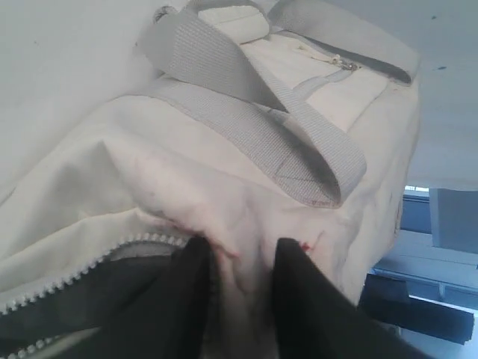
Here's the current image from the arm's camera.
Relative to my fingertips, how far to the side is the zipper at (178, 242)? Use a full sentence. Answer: The left/right gap between the gripper fingers and the zipper at (178, 242) measures 0.8 in to the left.
